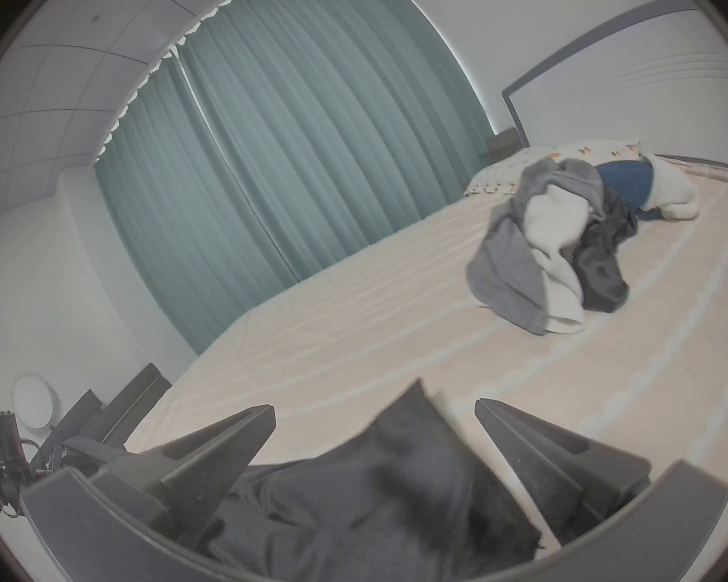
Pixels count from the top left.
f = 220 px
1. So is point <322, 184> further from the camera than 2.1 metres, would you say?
No.
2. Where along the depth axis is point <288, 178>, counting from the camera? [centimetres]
136 centimetres.
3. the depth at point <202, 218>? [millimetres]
1491 millimetres.
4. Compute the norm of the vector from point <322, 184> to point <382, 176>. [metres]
0.40 metres.
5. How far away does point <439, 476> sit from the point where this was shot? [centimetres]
11 centimetres.
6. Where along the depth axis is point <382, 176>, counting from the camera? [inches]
52 inches.
